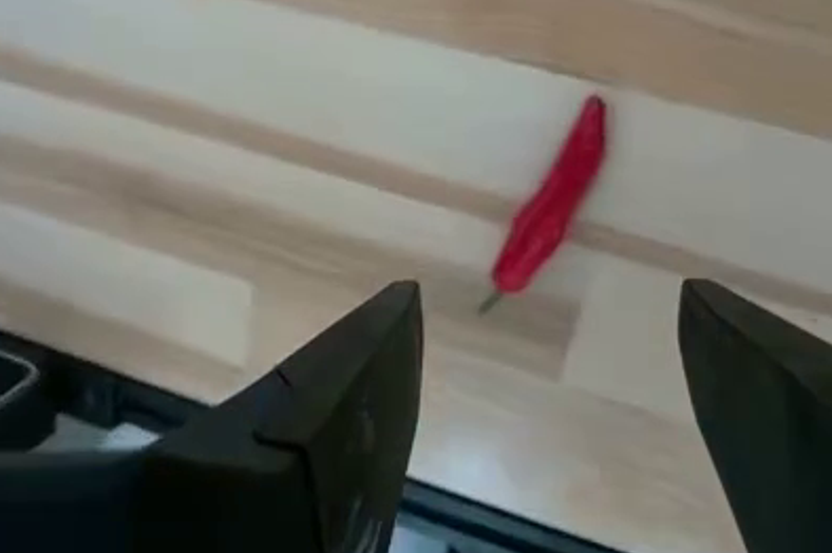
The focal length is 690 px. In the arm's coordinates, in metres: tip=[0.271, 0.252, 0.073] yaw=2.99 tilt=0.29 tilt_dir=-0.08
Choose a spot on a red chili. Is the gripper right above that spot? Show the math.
Red chili: at (543, 220)
Going straight down, the gripper lands at: (612, 168)
Offset right in the picture ~ -0.014 m
Offset up in the picture ~ -0.012 m
Picture right, in the arm's axes = (cos(yaw), sin(yaw)) = (cos(2.99), sin(2.99)) = (-0.989, 0.151)
Picture up, in the arm's axes = (-sin(yaw), cos(yaw)) = (-0.151, -0.989)
Move = offset right * picture right + offset up * picture up = -0.014 * (-0.989, 0.151) + (-0.012) * (-0.151, -0.989) = (0.016, 0.010) m
New position = tip + move = (0.271, 0.252) + (0.016, 0.010) = (0.287, 0.262) m
Distance to move = sqrt(0.016**2 + 0.010**2) = 0.019 m
Lined up (within 0.02 m)? 0.019 < 0.02, so yes
